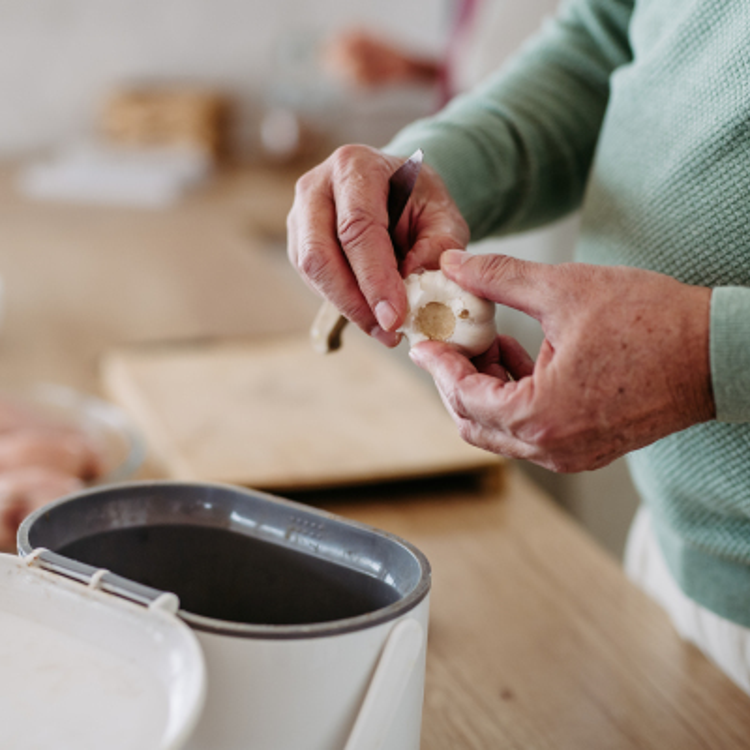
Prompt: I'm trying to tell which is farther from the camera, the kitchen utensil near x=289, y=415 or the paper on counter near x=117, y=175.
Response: paper on counter

